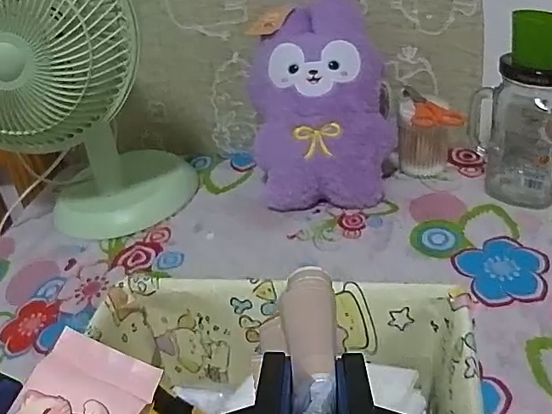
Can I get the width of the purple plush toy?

12.5 centimetres.

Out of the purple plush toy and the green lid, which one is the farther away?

The purple plush toy.

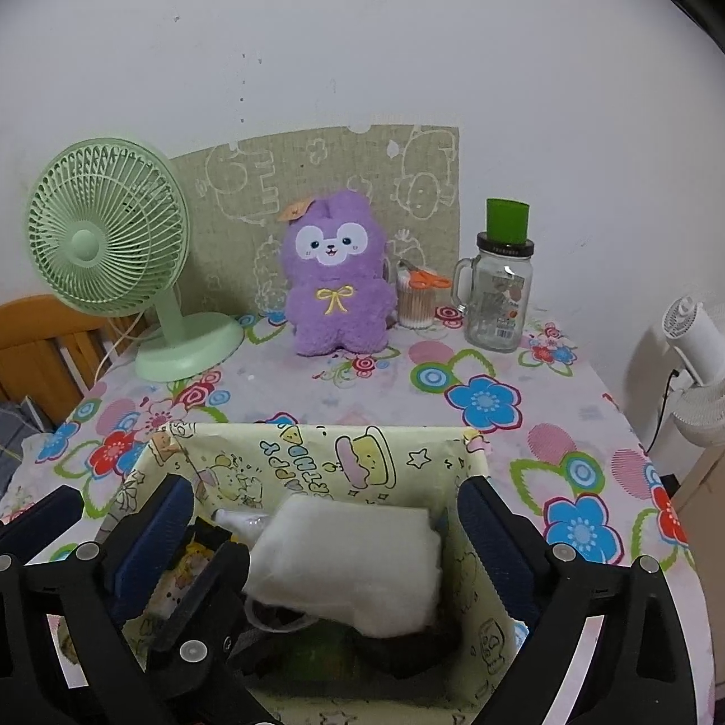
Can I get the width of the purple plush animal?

11.9 centimetres.

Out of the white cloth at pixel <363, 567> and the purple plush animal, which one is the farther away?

The purple plush animal.

